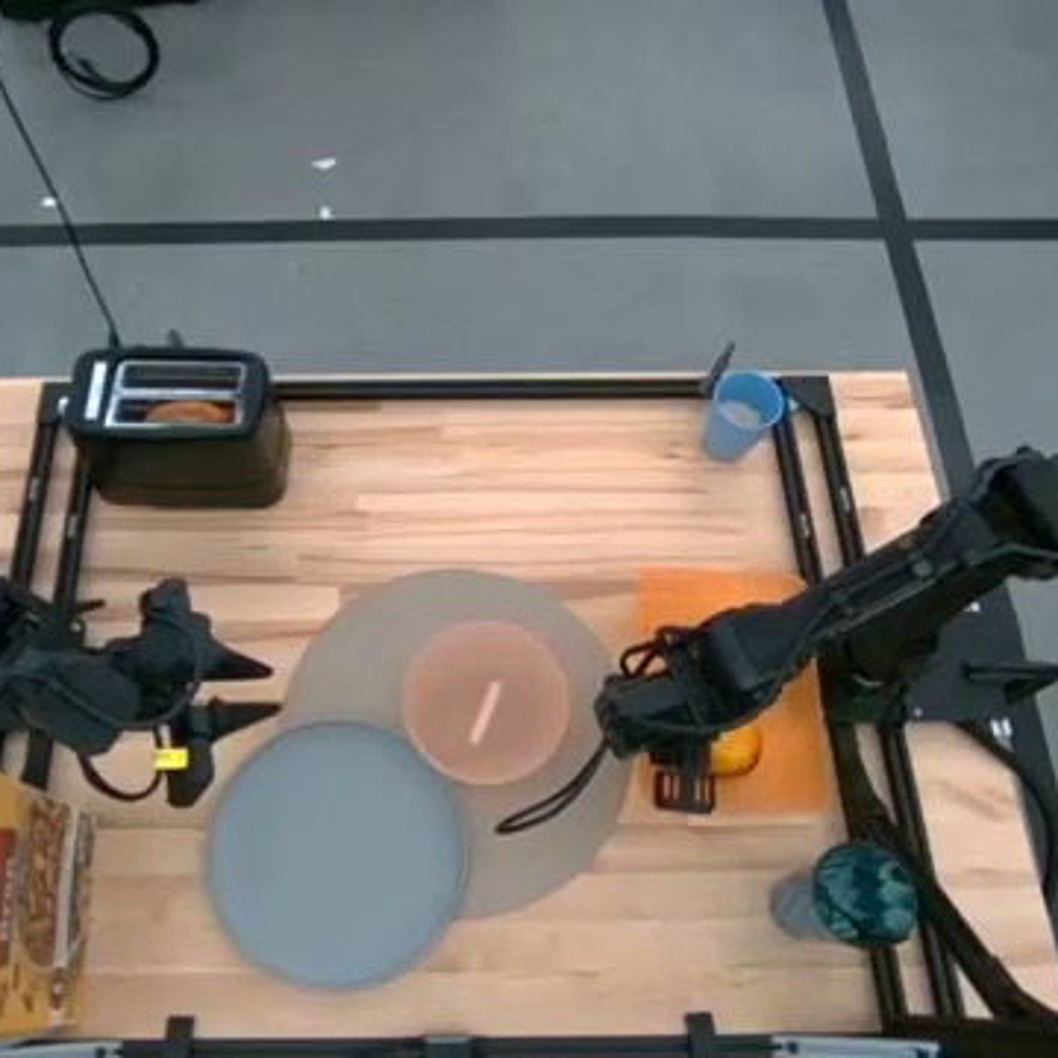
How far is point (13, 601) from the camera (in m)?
0.65
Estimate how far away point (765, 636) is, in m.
0.73
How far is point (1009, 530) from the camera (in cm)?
71.0
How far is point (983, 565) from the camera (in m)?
0.66
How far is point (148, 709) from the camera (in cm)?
70.3
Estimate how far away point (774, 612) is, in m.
0.73
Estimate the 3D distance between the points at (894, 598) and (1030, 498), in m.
0.12
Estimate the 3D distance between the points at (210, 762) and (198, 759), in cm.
0.9
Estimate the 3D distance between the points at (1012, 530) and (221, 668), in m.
0.63
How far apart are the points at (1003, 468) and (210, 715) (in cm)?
62.3
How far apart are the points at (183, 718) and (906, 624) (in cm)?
65.1
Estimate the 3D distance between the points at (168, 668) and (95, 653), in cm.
6.7
